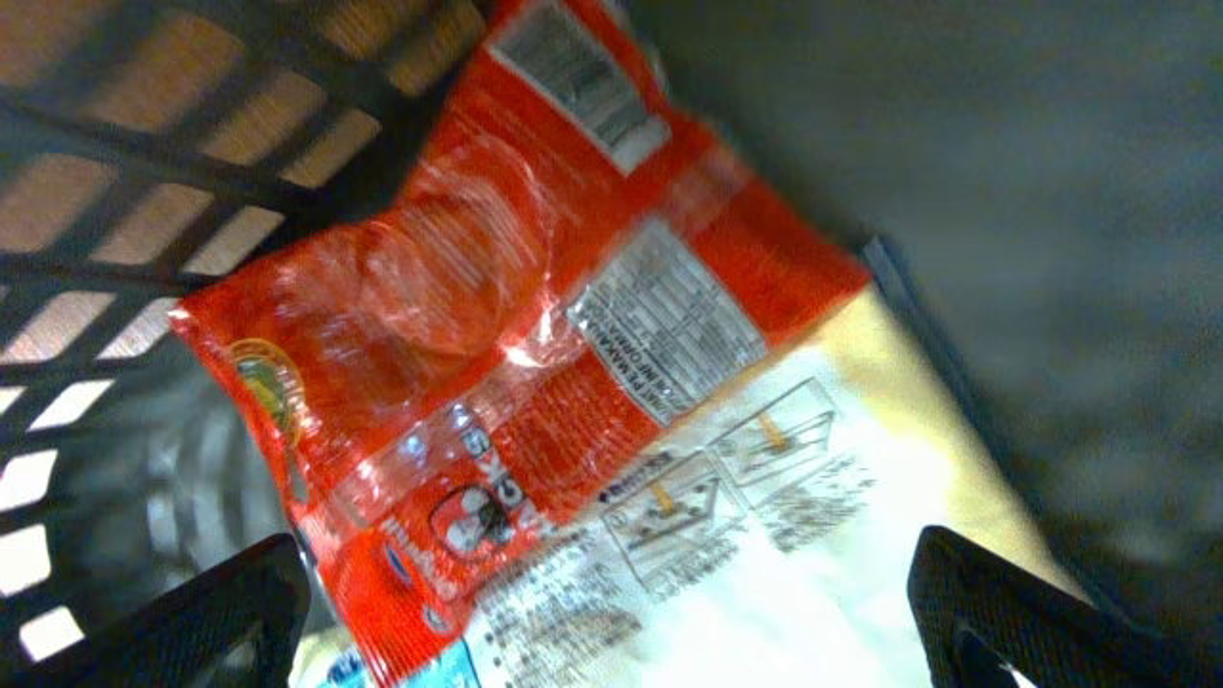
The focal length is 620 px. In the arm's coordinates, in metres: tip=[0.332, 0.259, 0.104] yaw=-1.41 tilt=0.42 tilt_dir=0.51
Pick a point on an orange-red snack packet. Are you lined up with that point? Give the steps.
Orange-red snack packet: pixel (455, 354)
Going straight down, the gripper lands at: (647, 462)
Gap right in the picture ≈ -0.044 m
Gap up in the picture ≈ 0.027 m
Picture right, in the arm's axes = (cos(yaw), sin(yaw)) = (cos(-1.41), sin(-1.41)) = (0.160, -0.987)
Picture up, in the arm's axes = (-sin(yaw), cos(yaw)) = (0.987, 0.160)
Move = gap right × picture right + gap up × picture up = -0.044 × (0.160, -0.987) + 0.027 × (0.987, 0.160) = (0.020, 0.048) m
Target = tip + move = (0.332, 0.259) + (0.020, 0.048) = (0.352, 0.307) m
Length of the move = √(0.020² + 0.048²) = 0.052 m
Lined up (within 0.02 m)? 0.052 ≥ 0.02, so no
